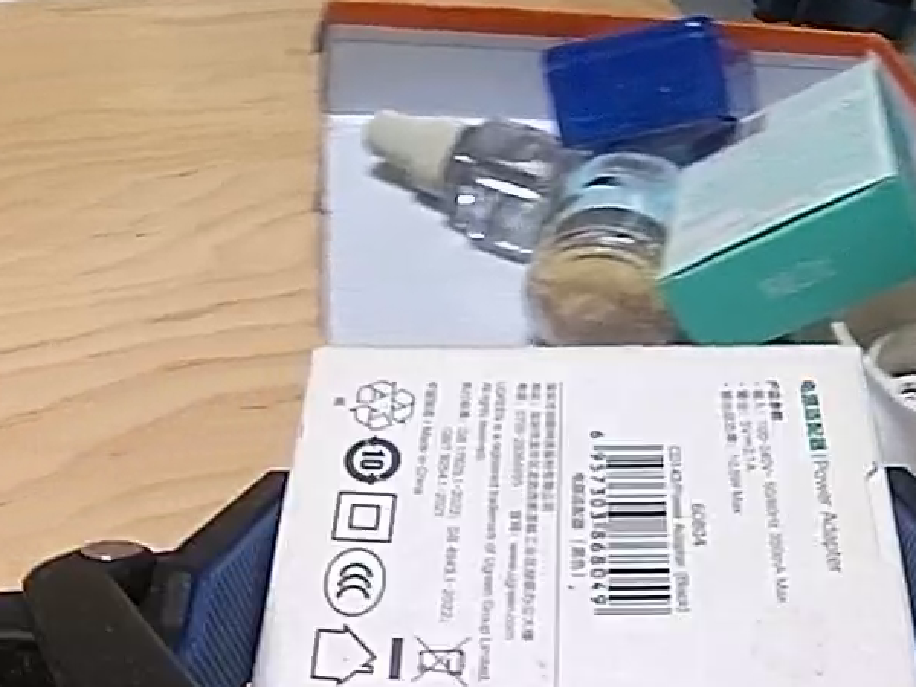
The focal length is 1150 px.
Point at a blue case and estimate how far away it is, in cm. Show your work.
Location: (641, 93)
Opposite edges: (639, 26), (660, 143)
Size in pixels = √((660 − 639)² + (143 − 26)²) = 119 px
Real size ≈ 3.8 cm
Distance = focal length × real size / size in pixels = 1150 × 3.8 / 119 = 36.7 cm
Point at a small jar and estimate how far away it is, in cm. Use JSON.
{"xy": [603, 269], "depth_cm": 32.8}
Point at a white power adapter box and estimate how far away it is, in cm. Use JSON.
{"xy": [596, 536], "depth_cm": 12.9}
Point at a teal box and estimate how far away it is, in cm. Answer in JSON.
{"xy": [802, 231], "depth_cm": 29.1}
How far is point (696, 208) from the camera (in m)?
0.331
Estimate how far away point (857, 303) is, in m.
0.305
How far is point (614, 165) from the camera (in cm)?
36.0
